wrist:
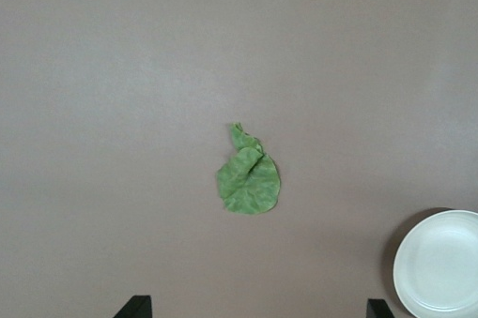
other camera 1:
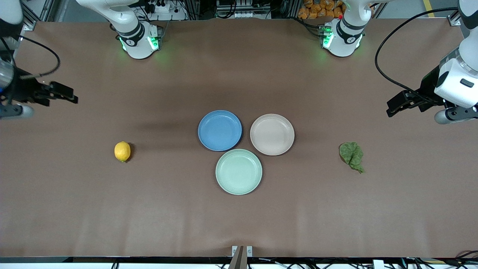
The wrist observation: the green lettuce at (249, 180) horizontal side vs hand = Left
